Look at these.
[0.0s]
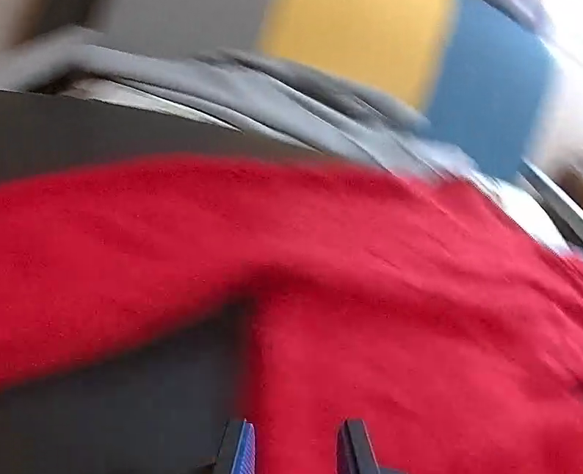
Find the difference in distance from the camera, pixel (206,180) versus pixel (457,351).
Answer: 2.6 inches
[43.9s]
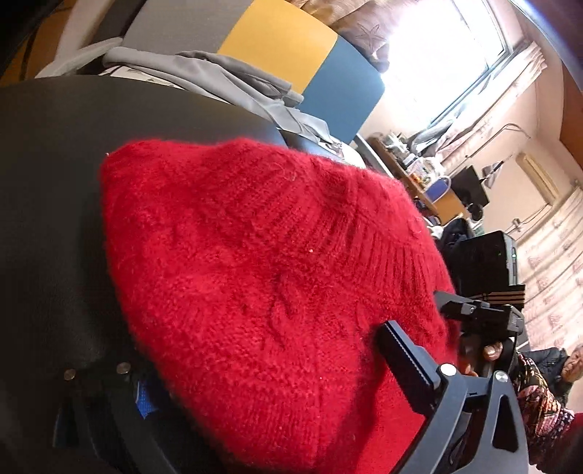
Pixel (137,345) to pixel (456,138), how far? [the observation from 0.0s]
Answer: 40.7 inches
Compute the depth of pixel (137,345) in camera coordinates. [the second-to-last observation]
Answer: 8.0 inches
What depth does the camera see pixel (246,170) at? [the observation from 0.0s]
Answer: 13.5 inches
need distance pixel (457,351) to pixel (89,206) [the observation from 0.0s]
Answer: 9.6 inches
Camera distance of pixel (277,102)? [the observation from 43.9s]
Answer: 26.1 inches
